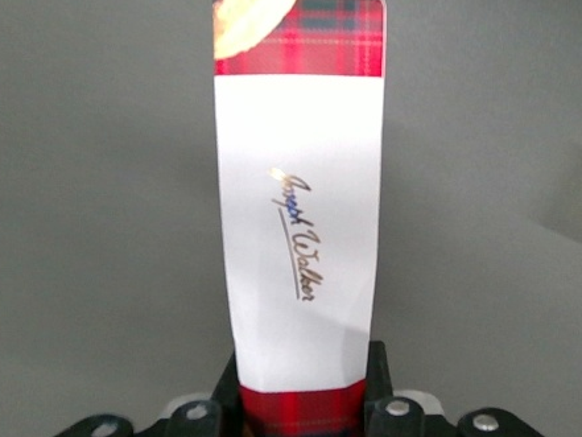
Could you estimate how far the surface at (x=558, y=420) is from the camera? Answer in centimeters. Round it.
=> 36 centimeters
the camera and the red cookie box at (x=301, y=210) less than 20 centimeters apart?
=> yes
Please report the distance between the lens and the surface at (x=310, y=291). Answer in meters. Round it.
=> 0.12 meters
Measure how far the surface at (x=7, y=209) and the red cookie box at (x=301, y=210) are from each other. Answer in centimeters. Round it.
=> 30 centimeters
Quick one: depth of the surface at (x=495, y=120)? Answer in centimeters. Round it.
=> 30 centimeters
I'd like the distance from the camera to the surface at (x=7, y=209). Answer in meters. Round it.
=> 0.35 meters
